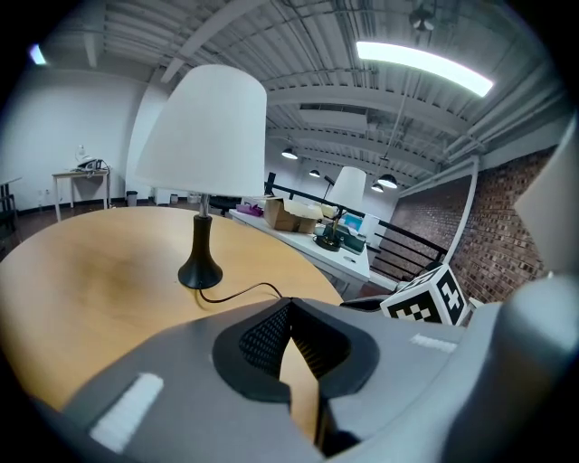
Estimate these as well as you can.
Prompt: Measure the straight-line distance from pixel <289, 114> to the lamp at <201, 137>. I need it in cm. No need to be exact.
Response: 422 centimetres

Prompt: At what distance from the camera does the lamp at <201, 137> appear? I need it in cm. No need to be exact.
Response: 12 centimetres

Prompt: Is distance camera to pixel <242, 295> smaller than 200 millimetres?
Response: no

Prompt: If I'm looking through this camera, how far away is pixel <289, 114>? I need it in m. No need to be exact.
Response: 3.05 metres

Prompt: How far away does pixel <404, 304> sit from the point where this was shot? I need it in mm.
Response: 111 millimetres

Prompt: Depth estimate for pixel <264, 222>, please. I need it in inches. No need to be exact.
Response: 30 inches

